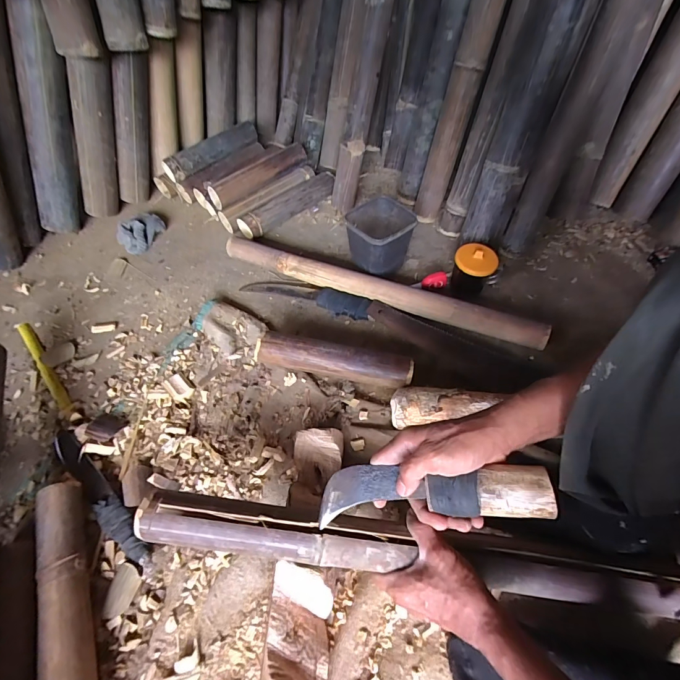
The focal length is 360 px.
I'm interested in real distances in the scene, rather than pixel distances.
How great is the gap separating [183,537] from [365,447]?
10.49 inches

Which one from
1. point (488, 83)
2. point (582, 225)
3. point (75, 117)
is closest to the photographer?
point (488, 83)

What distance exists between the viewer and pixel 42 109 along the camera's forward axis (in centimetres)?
72.0

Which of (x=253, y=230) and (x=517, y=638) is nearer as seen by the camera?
(x=517, y=638)

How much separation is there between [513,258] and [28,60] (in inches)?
39.58

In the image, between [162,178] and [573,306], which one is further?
[162,178]

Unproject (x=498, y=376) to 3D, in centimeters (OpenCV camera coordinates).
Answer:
(27.4, 6.3, 62.0)

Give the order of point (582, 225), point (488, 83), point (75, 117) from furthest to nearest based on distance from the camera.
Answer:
point (582, 225) > point (75, 117) > point (488, 83)

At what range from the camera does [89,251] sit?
842 mm

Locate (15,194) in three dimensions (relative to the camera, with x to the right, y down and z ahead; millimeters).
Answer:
(-701, -314, 775)

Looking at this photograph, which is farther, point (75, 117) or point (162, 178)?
point (162, 178)

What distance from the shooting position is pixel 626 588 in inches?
15.74

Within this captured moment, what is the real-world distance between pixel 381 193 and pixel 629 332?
807 mm

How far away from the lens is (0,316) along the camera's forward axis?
0.728 metres

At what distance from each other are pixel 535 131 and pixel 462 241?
0.220m

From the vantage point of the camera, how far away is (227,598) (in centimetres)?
44.9

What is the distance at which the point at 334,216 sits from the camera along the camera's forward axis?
2.896 feet

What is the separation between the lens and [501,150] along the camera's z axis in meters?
0.646

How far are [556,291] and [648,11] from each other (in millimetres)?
521

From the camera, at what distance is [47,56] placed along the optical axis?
675mm

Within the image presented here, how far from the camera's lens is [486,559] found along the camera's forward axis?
404mm

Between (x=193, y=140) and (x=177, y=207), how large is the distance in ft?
0.687

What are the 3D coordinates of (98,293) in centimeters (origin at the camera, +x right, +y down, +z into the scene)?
(-51.7, -10.0, 77.0)
